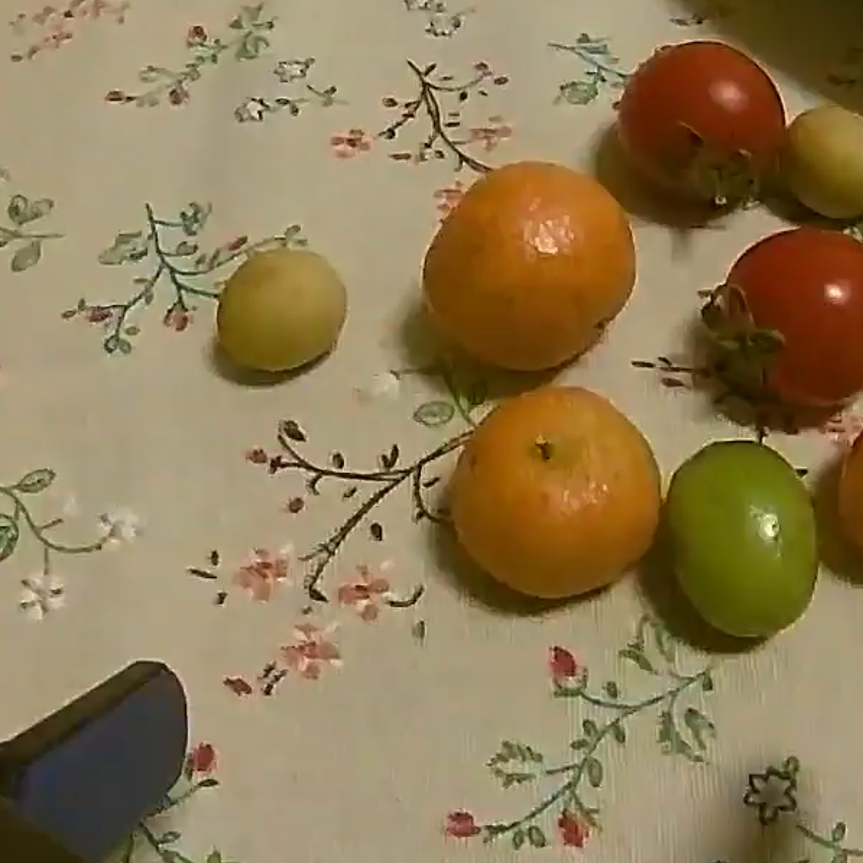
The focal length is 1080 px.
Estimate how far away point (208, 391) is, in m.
0.223
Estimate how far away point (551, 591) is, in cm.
18.7
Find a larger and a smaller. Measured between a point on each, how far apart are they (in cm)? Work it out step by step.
Larger: pixel (529, 265), depth ~ 20.1 cm
Smaller: pixel (554, 489), depth ~ 18.0 cm
Difference in the image plane ~ 4.1 cm
Depth difference = 20.1 - 18.0 = 2.1 cm
Total distance = sqrt(difference in the image plane**2 + depth difference**2) = sqrt(4.1**2 + 2.1**2) = 4.6 cm
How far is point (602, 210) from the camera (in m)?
0.209
